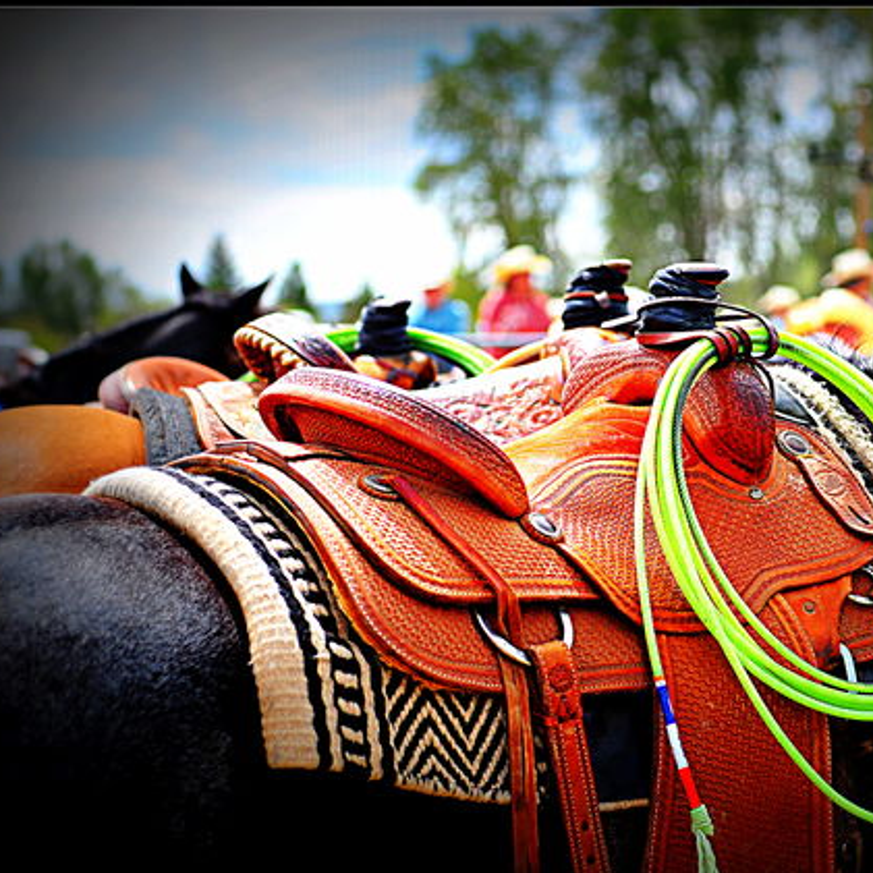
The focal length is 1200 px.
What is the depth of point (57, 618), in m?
0.990
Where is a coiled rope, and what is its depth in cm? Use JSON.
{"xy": [805, 677], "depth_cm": 120.4}
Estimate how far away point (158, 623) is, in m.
1.016
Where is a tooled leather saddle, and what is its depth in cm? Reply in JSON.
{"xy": [569, 589], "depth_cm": 116.9}
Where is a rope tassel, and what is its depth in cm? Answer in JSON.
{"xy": [693, 807], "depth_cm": 113.6}
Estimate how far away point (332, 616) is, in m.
1.069
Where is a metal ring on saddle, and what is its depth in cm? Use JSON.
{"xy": [513, 648], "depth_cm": 111.9}
